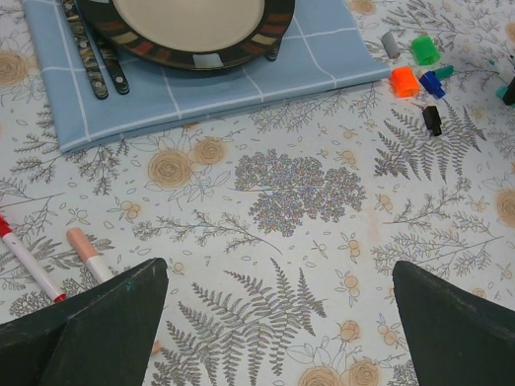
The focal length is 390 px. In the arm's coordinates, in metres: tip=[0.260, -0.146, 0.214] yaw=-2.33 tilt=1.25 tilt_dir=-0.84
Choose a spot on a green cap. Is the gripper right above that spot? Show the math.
Green cap: at (423, 48)
Going straight down, the gripper lands at: (229, 324)
Error right in the picture: about 0.210 m
Error up in the picture: about 0.321 m
Picture right, in the arm's axes = (cos(yaw), sin(yaw)) = (cos(-2.33), sin(-2.33)) = (-0.688, -0.725)
Picture up, in the arm's axes = (-sin(yaw), cos(yaw)) = (0.725, -0.688)
Move = error right * picture right + error up * picture up = 0.210 * (-0.688, -0.725) + 0.321 * (0.725, -0.688) = (0.088, -0.373) m
New position = tip + move = (0.260, -0.146) + (0.088, -0.373) = (0.348, -0.519) m
Length of the move = sqrt(0.088^2 + (-0.373)^2) = 0.383 m
Lined up (within 0.02 m)? 0.383 >= 0.02, so no
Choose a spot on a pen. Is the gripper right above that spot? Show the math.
Pen: at (18, 249)
Going straight down, the gripper lands at: (229, 324)
Error right in the picture: about -0.171 m
Error up in the picture: about 0.052 m
Picture right, in the arm's axes = (cos(yaw), sin(yaw)) = (cos(-2.33), sin(-2.33)) = (-0.688, -0.725)
Picture up, in the arm's axes = (-sin(yaw), cos(yaw)) = (0.725, -0.688)
Move = error right * picture right + error up * picture up = -0.171 * (-0.688, -0.725) + 0.052 * (0.725, -0.688) = (0.155, 0.088) m
New position = tip + move = (0.260, -0.146) + (0.155, 0.088) = (0.415, -0.058) m
Length of the move = sqrt(0.155^2 + 0.088^2) = 0.178 m
Lined up (within 0.02 m)? 0.178 >= 0.02, so no
